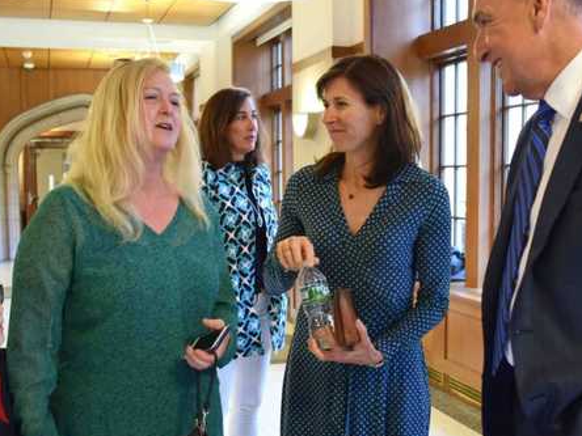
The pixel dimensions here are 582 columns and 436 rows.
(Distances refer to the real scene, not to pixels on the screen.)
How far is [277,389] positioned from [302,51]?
3180mm

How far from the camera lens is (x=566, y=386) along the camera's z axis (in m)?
1.33

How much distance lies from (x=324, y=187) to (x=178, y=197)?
0.48 m

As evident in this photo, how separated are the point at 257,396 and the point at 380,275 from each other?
128 cm

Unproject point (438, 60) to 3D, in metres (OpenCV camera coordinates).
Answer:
(1.09, -1.16, 5.88)

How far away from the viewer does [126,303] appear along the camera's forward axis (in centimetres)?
166

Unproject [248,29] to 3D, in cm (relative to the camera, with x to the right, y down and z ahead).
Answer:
(-50, -224, 960)

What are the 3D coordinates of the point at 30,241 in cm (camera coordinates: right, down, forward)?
(-52, 5, 163)

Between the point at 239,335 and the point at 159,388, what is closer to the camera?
the point at 159,388

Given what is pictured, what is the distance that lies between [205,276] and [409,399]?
0.66 m

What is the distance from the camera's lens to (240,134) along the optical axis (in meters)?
3.02

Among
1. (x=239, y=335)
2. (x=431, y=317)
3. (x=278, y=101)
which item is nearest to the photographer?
(x=431, y=317)

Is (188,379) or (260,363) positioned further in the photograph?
(260,363)

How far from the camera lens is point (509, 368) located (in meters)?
1.59

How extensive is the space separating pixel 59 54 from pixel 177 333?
41.3 ft

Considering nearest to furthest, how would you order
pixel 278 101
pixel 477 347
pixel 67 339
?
1. pixel 67 339
2. pixel 477 347
3. pixel 278 101

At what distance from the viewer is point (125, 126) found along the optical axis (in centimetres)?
177

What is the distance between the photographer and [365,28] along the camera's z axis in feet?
19.6

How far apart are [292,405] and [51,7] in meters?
9.13

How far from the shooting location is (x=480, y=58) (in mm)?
1614

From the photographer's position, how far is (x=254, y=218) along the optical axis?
3.00 meters

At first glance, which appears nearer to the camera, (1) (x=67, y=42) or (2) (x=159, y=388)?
(2) (x=159, y=388)

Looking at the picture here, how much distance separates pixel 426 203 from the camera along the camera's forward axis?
2.08 metres
